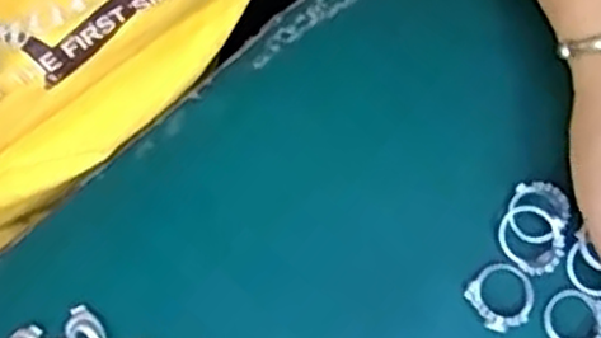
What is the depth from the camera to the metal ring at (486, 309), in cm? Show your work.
Opposite edges: (482, 268), (523, 324)
Physical size across the line of sight ≈ 2.5 cm
Size in pixels = √((523 − 482)² + (324 − 268)²) = 69 px
Focal length ≈ 930 px
Distance = focal length × physical size / size in pixels = 930 × 2.5 / 69 = 33.7 cm
